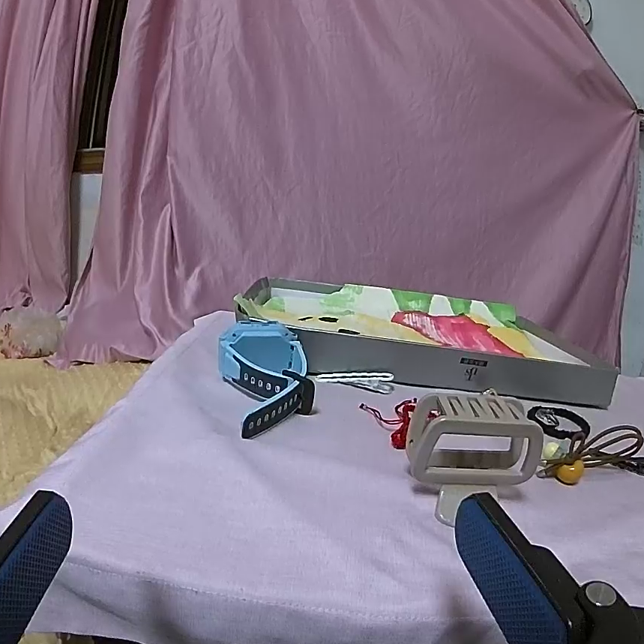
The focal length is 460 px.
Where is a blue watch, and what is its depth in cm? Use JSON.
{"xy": [256, 345], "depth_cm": 31.2}
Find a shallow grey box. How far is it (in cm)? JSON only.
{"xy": [331, 351], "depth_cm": 33.7}
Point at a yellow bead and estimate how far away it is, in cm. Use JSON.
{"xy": [569, 473], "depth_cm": 21.8}
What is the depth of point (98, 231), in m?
1.183
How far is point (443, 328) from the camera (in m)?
0.523
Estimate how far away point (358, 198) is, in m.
1.122
